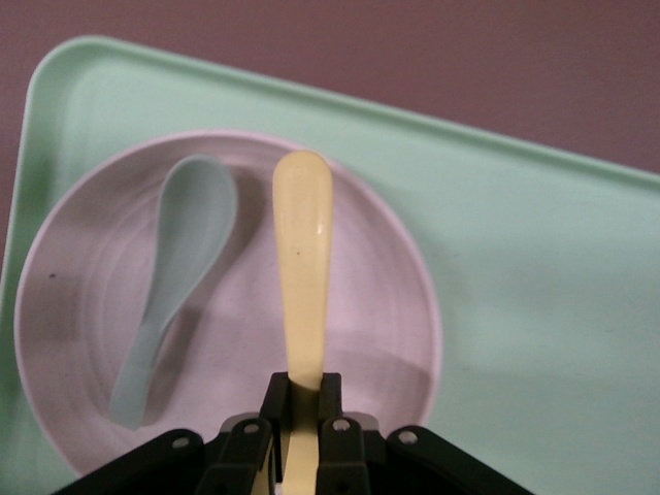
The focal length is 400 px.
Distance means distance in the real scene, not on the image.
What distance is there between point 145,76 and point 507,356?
23.1cm

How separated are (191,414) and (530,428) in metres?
0.18

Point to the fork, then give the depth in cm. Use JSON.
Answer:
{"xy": [302, 258], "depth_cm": 12.7}

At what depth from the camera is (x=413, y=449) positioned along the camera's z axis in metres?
0.10

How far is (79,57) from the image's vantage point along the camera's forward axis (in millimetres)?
191

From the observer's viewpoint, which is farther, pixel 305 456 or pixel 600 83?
pixel 600 83

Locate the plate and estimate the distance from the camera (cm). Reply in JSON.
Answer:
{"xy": [372, 308], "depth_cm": 20.3}

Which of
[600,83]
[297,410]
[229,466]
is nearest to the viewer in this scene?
[229,466]

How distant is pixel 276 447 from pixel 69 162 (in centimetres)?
17.4

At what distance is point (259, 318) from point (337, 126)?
10.4cm

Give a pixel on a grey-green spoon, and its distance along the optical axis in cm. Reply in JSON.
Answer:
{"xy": [174, 279], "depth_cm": 18.6}

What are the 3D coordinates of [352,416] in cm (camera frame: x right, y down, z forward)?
(0.9, 7.6, 18.1)

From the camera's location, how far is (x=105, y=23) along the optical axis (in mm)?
195

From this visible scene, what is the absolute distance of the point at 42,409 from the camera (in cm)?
19.3

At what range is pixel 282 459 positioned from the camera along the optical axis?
129 millimetres

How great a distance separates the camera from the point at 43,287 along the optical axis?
0.19 metres

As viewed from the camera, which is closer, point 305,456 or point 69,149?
point 305,456

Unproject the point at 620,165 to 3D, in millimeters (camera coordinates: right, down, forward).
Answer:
(141, -41, 194)

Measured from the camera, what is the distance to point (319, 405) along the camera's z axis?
13.3 cm

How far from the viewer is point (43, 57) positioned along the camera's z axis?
198 mm
